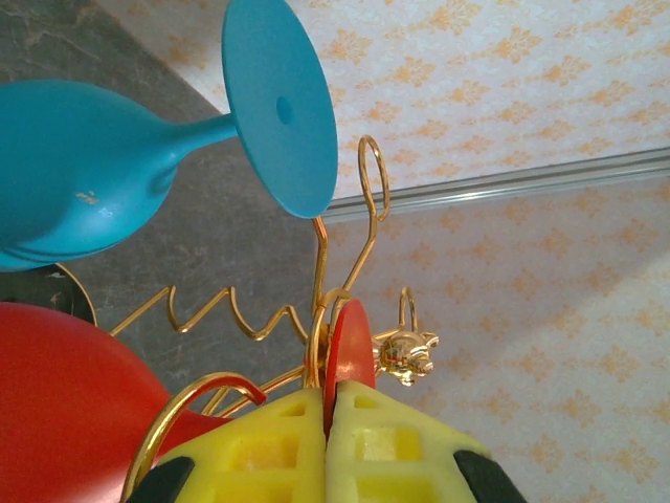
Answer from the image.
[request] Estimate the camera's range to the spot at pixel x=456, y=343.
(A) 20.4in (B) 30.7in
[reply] B
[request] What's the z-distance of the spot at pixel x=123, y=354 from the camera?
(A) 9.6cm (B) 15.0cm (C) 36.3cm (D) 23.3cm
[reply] B
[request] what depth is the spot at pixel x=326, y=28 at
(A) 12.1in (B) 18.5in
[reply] B
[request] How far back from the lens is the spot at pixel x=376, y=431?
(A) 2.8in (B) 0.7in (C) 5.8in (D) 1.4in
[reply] A
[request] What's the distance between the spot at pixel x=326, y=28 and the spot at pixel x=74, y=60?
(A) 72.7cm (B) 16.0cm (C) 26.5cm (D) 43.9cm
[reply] C
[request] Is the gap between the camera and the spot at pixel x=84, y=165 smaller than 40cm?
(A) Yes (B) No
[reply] A
